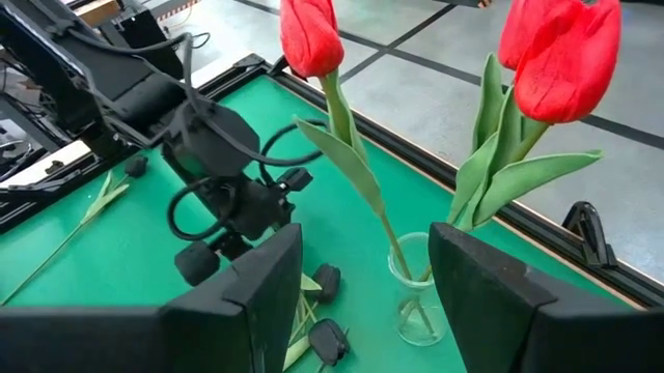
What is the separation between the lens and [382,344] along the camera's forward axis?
360 mm

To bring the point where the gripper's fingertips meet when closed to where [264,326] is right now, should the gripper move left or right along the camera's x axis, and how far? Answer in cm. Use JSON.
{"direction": "left", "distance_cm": 2.5}

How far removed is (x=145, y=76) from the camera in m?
0.341

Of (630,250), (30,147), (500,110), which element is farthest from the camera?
(30,147)

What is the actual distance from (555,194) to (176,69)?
2675 mm

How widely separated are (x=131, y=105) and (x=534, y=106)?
1.101 ft

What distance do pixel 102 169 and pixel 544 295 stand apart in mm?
797

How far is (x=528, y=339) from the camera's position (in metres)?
0.061

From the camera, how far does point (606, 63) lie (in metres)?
0.136

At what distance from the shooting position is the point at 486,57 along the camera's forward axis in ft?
6.887

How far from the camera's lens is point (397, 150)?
52.9cm

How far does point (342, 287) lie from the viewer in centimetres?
41.2

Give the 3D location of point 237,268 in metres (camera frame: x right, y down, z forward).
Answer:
(-0.021, 0.018, 0.075)

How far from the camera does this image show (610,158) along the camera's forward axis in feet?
4.662

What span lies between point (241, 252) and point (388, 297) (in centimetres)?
17.8

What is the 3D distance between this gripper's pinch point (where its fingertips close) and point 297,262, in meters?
0.023

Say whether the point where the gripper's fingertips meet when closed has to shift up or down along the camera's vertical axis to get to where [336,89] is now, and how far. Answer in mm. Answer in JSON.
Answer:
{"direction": "up", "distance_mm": 76}

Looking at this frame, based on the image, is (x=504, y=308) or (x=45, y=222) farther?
(x=45, y=222)

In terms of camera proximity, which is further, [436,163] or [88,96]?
[88,96]

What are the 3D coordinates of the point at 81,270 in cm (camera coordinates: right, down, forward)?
(-39.5, 13.4, 53.0)

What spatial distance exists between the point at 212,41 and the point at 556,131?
2.984 m

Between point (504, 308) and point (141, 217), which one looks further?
point (141, 217)

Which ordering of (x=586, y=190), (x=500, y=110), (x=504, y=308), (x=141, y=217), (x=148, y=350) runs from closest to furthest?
(x=148, y=350)
(x=504, y=308)
(x=500, y=110)
(x=141, y=217)
(x=586, y=190)

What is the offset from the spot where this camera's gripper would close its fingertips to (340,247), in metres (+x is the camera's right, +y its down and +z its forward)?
(0.002, 0.062, 0.340)

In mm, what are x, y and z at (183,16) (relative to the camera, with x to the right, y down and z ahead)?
(-1679, -1935, 3804)

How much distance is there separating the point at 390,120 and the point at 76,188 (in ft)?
5.039

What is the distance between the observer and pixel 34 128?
5.699ft
